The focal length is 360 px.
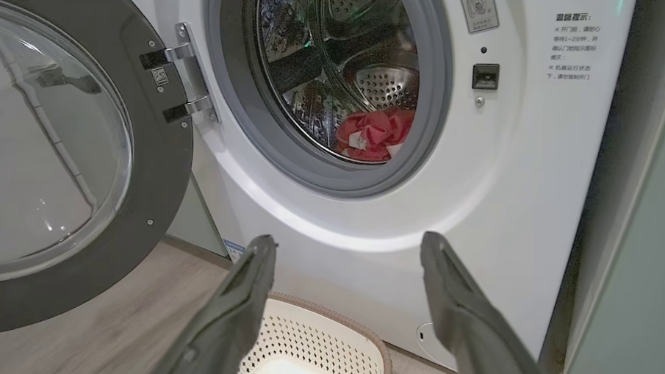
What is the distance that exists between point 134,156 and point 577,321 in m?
0.59

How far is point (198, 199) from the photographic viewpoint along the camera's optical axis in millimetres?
726

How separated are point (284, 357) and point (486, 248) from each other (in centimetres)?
41.7

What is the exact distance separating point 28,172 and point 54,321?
2.060ft

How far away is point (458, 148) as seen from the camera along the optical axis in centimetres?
36.3

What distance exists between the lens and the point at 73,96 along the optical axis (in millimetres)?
426

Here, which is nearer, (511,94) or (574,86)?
(574,86)

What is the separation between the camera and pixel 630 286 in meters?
0.33

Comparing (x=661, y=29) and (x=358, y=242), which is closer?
(x=661, y=29)

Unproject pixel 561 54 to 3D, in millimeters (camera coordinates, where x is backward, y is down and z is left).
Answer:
(-254, -97, -167)

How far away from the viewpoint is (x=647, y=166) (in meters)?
0.27

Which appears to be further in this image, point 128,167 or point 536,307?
point 128,167

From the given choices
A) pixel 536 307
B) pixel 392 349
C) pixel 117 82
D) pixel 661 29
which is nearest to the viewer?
pixel 661 29

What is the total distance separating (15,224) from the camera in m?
0.43

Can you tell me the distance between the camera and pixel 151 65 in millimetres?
477

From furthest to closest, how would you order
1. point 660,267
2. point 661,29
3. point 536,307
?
point 536,307 → point 660,267 → point 661,29

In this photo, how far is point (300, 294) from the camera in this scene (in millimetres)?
685

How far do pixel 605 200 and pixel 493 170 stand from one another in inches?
4.40

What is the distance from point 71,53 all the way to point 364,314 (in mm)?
540

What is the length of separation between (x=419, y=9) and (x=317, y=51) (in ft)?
1.33

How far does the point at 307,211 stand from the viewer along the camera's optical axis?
56.2 centimetres

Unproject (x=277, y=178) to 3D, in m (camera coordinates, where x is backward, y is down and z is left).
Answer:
(-0.561, -0.013, 0.085)

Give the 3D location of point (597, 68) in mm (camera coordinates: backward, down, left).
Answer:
(-247, -85, -190)
